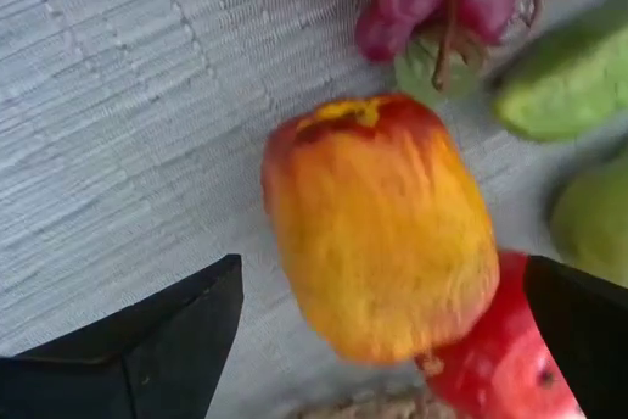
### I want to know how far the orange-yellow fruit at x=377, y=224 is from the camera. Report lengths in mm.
105mm.

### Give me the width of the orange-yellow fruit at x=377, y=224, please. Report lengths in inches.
2.5in.

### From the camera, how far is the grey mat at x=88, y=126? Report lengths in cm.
12.8cm.

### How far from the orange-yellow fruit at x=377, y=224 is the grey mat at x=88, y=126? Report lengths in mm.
100mm.

